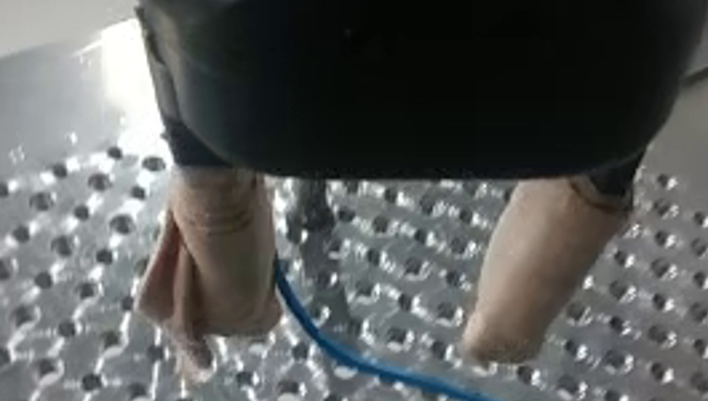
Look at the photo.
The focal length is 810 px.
### Compare the depth of pixel (46, 274) and pixel (84, 60). Which is farther?
Pixel (84, 60).

### What depth does the camera see pixel (81, 367) at? A rough figure will do. Don't use digits.
Twenty-four centimetres.

### At what distance from the camera does pixel (677, 330) appear? A rough figure will do. Don't use digits.
Twenty-eight centimetres.

